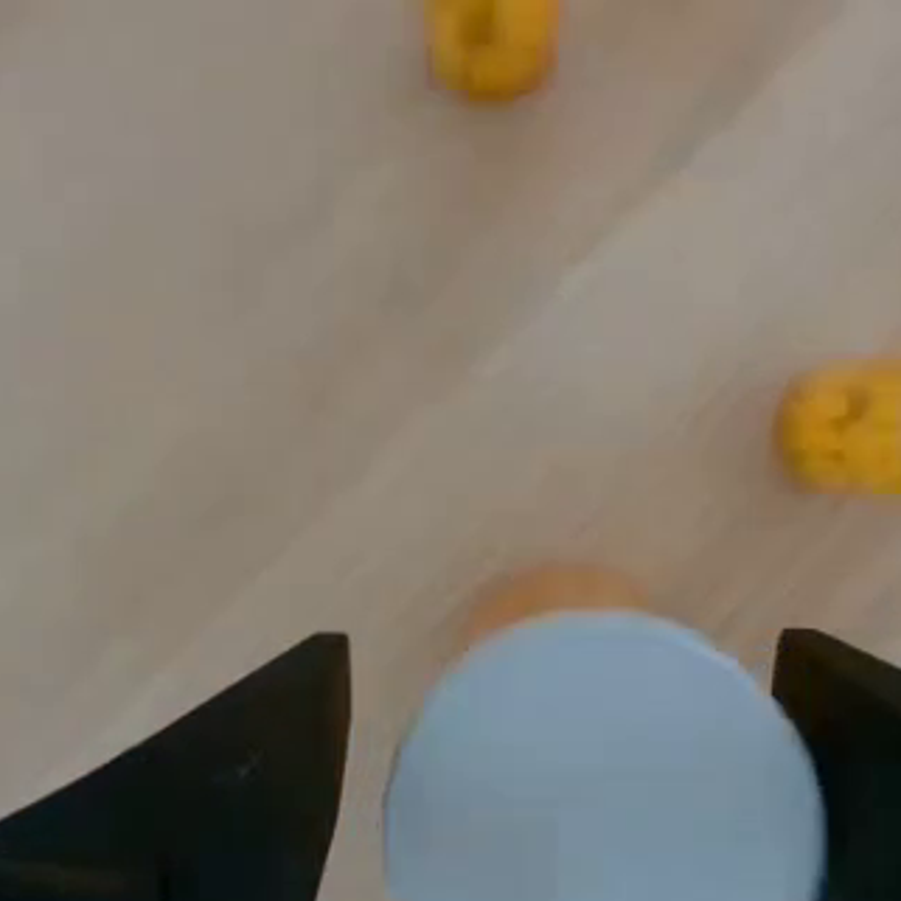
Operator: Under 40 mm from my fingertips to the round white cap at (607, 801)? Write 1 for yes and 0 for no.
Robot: 1
